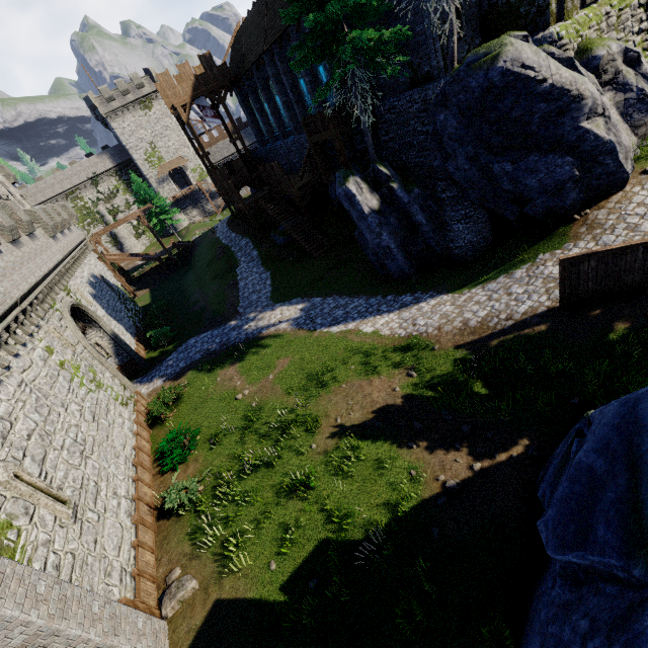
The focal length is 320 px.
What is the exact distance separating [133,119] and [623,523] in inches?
2771

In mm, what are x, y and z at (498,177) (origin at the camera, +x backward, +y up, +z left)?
(-12992, 5867, -7004)

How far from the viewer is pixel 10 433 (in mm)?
9359

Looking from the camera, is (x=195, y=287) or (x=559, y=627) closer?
(x=559, y=627)

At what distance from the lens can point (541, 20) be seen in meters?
13.2

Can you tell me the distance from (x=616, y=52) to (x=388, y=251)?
1137cm

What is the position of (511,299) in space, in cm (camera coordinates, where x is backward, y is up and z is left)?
(-1263, 97, -732)

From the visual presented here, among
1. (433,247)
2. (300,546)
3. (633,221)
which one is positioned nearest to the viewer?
(300,546)

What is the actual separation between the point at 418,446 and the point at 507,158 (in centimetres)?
1113

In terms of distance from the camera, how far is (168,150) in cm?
5681

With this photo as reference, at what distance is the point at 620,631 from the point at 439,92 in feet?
49.4

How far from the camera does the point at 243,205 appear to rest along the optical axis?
1144 inches

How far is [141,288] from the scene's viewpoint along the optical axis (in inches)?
1630

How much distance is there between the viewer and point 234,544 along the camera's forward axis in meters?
10.3

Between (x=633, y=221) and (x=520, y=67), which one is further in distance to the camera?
(x=633, y=221)

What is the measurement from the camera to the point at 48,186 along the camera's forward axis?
52938mm

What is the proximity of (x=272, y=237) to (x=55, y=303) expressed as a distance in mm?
16658

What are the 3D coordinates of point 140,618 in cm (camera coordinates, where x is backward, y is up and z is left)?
(-859, -780, 487)

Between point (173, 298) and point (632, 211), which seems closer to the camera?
point (632, 211)

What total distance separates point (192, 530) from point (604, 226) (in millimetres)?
18626

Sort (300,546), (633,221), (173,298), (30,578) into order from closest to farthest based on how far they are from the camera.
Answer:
(30,578) < (300,546) < (633,221) < (173,298)

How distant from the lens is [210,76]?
28.6m

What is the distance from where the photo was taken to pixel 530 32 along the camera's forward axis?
44.9 ft
